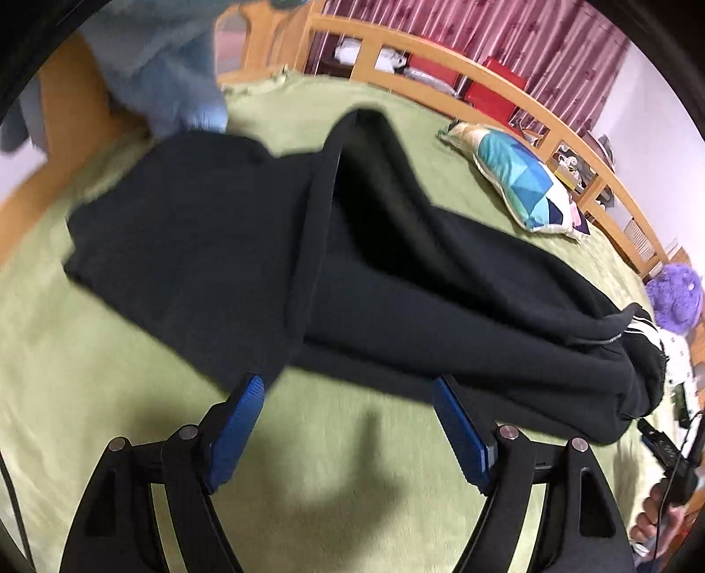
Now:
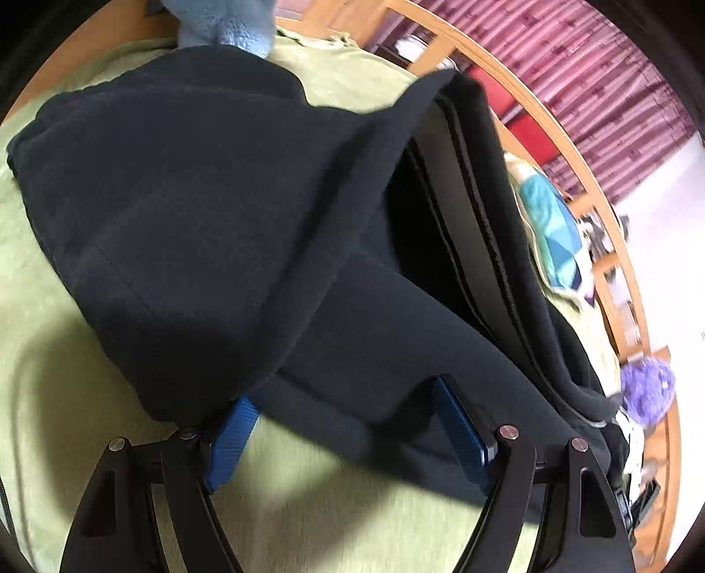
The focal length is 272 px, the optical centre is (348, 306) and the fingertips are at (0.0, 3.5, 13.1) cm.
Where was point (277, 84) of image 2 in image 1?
[245, 152]
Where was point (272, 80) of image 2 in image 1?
[240, 150]
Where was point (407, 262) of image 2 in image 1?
[373, 255]
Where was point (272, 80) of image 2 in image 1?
[240, 151]
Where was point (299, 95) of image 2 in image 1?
[264, 157]
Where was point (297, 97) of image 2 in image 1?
[263, 159]
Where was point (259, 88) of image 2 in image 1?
[233, 161]
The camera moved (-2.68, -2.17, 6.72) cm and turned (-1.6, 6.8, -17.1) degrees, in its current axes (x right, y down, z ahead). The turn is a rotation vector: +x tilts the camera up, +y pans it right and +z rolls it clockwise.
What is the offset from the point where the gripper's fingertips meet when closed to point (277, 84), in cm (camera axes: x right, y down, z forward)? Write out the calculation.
Match in image 1: (245, 152)
Lens distortion: too large to triangulate
Estimated depth ≈ 16.8 cm
Right of the camera ≈ -6.1 cm
Down from the camera ≈ -19.0 cm
Offset = (right, down, depth) − fingertips = (-6.1, -19.0, 16.8) − (0.0, 3.5, 13.1) = (-6.1, -22.5, 3.7) cm
Between the fingers? no
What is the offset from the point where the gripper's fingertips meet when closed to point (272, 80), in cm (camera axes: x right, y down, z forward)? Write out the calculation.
Match in image 1: (240, 150)
Lens distortion: too large to triangulate
Estimated depth ≈ 16.6 cm
Right of the camera ≈ -6.5 cm
Down from the camera ≈ -19.5 cm
Offset = (right, down, depth) − fingertips = (-6.5, -19.5, 16.6) − (0.0, 3.5, 13.1) = (-6.5, -23.0, 3.5) cm
Between the fingers? no
